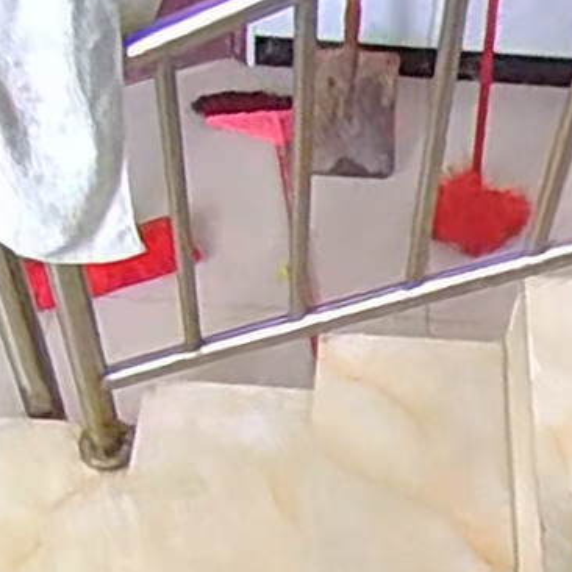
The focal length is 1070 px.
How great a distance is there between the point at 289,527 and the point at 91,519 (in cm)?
38.0

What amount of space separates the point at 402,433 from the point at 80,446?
54.4 centimetres

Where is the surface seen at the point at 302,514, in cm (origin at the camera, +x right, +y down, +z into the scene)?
(2.0, 27.6, 129.1)

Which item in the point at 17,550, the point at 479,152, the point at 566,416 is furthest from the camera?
the point at 479,152

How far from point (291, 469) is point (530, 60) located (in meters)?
1.527

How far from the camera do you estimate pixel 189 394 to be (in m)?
1.513

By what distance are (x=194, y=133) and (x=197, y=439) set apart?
1196mm

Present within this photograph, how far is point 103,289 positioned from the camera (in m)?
2.191

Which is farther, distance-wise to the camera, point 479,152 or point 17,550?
point 479,152

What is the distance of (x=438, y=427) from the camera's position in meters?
1.354

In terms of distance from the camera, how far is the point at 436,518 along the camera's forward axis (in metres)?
1.279

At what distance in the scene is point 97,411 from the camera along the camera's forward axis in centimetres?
153.4

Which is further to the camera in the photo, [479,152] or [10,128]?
[479,152]

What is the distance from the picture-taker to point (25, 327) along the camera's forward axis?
1.565 m

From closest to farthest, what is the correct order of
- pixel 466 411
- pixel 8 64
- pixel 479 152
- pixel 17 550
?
pixel 8 64
pixel 466 411
pixel 17 550
pixel 479 152

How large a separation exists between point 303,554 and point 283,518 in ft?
0.185

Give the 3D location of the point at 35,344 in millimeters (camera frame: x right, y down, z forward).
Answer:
(-369, 86, 1590)

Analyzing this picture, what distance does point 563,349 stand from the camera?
1240 millimetres

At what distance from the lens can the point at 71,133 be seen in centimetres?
108.3

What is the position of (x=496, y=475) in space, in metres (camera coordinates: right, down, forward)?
(0.258, 0.233, 1.306)

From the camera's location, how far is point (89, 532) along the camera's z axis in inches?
59.80

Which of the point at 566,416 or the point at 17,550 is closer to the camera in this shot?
the point at 566,416

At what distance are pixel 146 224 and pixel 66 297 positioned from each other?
882 millimetres
